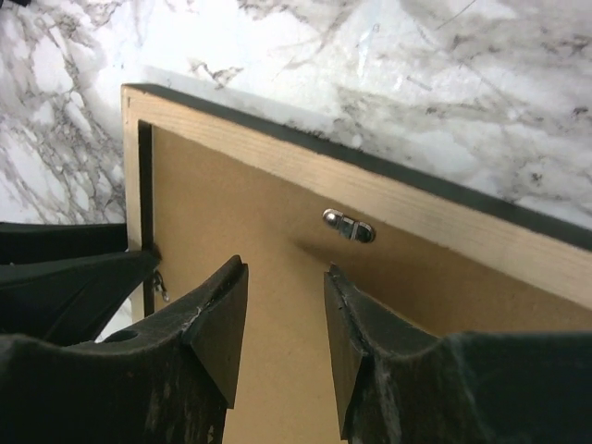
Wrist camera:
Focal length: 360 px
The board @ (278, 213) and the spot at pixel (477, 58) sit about 9.5 cm from each other.
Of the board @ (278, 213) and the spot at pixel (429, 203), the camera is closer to the spot at pixel (429, 203).
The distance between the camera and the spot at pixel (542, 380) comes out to 3.1 cm.
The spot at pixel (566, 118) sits 10.4 cm from the camera.
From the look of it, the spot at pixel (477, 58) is 11.2 cm from the camera.
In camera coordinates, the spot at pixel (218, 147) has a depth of 15.9 cm.
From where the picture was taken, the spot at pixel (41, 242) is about 21.7 cm away.
